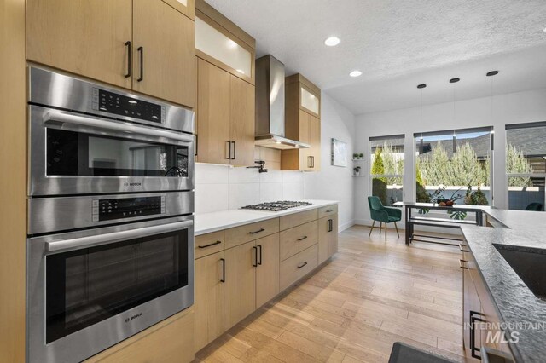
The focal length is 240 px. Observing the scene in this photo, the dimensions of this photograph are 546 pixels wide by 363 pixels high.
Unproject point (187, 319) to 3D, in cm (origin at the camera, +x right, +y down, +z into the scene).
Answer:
(-53, 86, 152)

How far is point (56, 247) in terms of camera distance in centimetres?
98

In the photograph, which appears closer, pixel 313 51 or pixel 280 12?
pixel 280 12

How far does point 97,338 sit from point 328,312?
189cm

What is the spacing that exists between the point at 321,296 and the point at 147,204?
2.11m

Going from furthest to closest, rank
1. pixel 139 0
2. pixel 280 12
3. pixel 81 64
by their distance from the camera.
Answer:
pixel 280 12, pixel 139 0, pixel 81 64

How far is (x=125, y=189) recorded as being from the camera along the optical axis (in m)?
1.21

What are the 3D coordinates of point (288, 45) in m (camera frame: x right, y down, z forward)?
(0.18, -1.59, 2.86)

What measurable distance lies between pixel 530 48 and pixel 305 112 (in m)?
2.91

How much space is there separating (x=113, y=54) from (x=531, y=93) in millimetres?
6942

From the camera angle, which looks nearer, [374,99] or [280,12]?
[280,12]

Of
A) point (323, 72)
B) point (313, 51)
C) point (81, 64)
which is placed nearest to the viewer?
point (81, 64)

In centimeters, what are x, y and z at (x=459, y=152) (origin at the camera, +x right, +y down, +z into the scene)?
(419, -66, 550)

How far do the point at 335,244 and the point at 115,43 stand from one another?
11.8 feet

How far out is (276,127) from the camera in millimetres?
3082

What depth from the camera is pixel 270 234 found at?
93.7 inches

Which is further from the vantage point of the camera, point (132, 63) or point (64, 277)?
point (132, 63)

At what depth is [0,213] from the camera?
0.89 meters

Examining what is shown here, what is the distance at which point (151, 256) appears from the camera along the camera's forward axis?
136 centimetres

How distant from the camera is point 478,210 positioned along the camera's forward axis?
4129mm

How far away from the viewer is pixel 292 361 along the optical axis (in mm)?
1724

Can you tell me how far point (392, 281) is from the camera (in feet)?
9.98

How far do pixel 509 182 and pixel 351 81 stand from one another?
13.4 ft
